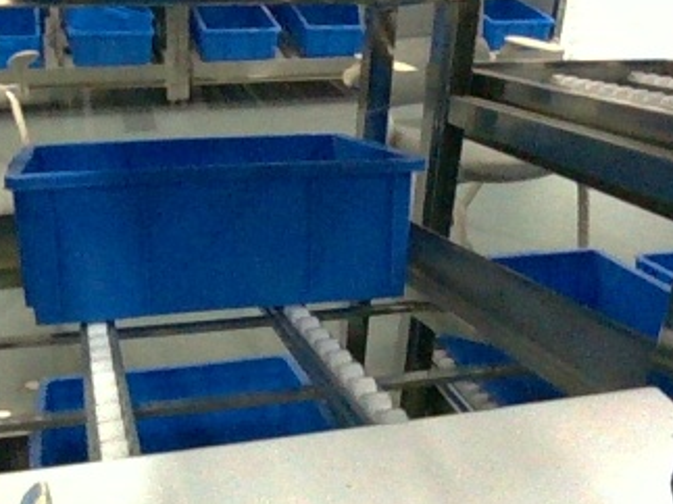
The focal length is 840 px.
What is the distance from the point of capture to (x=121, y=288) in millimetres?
893

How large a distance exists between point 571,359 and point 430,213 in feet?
1.392

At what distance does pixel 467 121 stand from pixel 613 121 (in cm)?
23.6

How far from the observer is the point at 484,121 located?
1.103 meters

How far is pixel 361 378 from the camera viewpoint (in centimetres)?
76.3

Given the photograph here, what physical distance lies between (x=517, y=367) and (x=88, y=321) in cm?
47.2

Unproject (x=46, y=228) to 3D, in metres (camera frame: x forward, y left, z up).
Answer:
(0.857, 0.305, 0.025)

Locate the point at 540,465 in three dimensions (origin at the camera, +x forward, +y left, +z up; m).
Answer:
(0.553, -0.130, -0.137)

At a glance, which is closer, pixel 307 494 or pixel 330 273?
pixel 307 494

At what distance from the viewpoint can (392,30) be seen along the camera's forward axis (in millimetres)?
1133

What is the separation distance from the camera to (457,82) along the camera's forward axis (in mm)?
1141

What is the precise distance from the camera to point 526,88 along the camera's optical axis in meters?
1.071

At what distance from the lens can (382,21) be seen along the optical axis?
1120mm

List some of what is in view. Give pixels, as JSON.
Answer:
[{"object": "blue bin", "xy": [209, 217]}]

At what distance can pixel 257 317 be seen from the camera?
1002mm

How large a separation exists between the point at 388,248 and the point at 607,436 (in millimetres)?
415
